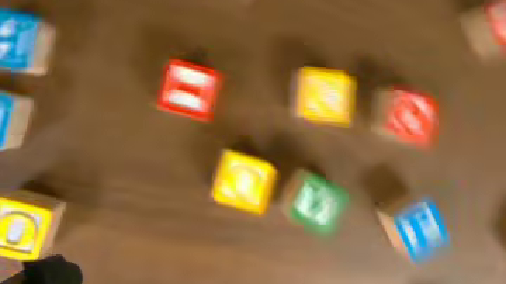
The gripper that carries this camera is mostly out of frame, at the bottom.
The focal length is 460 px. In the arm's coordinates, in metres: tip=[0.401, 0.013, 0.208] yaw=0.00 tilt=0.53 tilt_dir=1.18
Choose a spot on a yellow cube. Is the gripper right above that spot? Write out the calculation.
Yellow cube: at (245, 173)
Going straight down, the gripper lands at: (235, 182)
Offset right in the image ≈ 0.006 m
Offset up in the image ≈ 0.006 m
Image right, in the arm's axes = (cos(yaw), sin(yaw)) = (cos(0.00), sin(0.00)) = (1.000, 0.000)
Image up, in the arm's axes = (-sin(yaw), cos(yaw)) = (0.000, 1.000)
Move = offset right · image right + offset up · image up = 0.006 · (1.000, 0.000) + 0.006 · (0.000, 1.000) = (0.006, 0.006) m
New position = tip + move = (0.401, 0.013) + (0.006, 0.006) = (0.407, 0.019) m
Distance to move = √(0.006² + 0.006²) = 0.008 m
Lined up (within 0.02 m)? 0.008 < 0.02, so yes
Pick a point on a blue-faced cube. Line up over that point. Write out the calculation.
Blue-faced cube: at (11, 40)
Going straight down, the gripper lands at: (235, 182)
Offset right in the image ≈ -0.124 m
Offset up in the image ≈ 0.080 m
Image right, in the arm's axes = (cos(yaw), sin(yaw)) = (cos(0.00), sin(0.00)) = (1.000, 0.000)
Image up, in the arm's axes = (-sin(yaw), cos(yaw)) = (0.000, 1.000)
Move = offset right · image right + offset up · image up = -0.124 · (1.000, 0.000) + 0.080 · (0.000, 1.000) = (-0.124, 0.080) m
New position = tip + move = (0.401, 0.013) + (-0.124, 0.080) = (0.277, 0.093) m
Distance to move = √((-0.124)² + 0.080²) = 0.148 m
Lined up already (within 0.02 m)? 0.148 ≥ 0.02, so no
